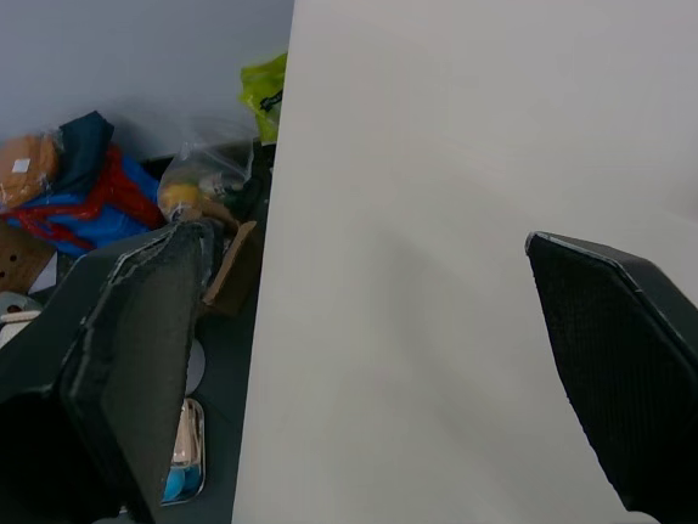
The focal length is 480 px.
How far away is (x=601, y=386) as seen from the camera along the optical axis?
74 millimetres

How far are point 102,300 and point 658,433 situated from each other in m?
0.08

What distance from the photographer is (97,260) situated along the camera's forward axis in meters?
0.07

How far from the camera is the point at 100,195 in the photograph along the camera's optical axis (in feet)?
3.05

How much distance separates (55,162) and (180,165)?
0.24m

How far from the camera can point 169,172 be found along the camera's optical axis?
3.128 feet

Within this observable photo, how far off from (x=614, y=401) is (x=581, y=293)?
0.059 ft

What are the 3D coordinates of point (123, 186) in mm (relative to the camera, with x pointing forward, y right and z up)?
(943, -449, 150)

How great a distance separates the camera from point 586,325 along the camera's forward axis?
78 mm

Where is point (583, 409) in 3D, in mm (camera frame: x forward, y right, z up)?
(81, 40, -25)

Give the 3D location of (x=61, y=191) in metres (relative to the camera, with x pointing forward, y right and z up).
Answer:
(0.902, -0.550, 0.135)

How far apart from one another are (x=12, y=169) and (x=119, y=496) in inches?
44.56

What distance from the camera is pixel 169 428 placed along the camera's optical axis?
76 millimetres

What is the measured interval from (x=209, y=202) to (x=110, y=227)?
22.0 centimetres

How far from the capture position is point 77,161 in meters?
0.91

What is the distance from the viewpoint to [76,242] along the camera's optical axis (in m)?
1.01

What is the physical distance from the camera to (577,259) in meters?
0.08
